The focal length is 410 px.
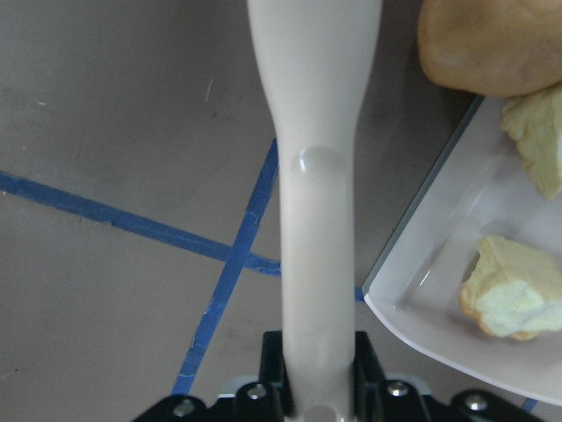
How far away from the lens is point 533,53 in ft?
0.504

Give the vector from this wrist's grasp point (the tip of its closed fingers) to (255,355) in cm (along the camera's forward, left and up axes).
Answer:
(8.8, 3.0, -3.0)

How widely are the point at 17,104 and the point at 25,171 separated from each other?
32 mm

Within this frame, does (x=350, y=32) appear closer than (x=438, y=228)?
Yes

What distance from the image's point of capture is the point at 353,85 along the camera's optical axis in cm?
12.7

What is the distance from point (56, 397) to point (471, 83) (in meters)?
0.278

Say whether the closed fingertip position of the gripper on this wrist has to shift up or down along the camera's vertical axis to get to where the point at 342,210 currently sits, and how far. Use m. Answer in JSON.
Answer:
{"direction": "up", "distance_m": 0.058}

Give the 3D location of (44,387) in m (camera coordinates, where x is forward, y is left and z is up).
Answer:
(0.239, 0.141, -0.103)

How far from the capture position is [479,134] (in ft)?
0.712

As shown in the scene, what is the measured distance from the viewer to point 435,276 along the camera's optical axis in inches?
9.68

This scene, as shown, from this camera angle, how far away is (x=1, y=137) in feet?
0.633

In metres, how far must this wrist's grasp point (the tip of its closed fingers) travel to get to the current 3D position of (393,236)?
0.099

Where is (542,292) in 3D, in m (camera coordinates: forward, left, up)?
(0.212, -0.135, -0.042)

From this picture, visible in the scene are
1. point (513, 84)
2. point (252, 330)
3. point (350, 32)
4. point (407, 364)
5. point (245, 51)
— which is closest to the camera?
point (350, 32)

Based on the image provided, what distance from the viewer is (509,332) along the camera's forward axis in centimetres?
22.9

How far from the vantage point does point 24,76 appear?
0.186 metres

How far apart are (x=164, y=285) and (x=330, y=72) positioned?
0.509 feet

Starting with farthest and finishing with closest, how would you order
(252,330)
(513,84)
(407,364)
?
1. (407,364)
2. (252,330)
3. (513,84)

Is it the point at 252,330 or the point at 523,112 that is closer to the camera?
the point at 523,112

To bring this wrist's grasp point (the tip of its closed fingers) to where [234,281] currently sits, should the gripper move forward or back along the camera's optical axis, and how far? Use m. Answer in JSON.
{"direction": "forward", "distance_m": 0.071}

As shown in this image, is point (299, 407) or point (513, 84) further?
point (513, 84)

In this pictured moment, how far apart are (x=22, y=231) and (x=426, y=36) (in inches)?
8.35

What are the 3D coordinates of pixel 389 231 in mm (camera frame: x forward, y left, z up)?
(232, -60, -11)

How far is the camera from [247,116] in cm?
20.3

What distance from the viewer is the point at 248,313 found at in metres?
0.238

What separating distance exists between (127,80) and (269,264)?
11.8 centimetres
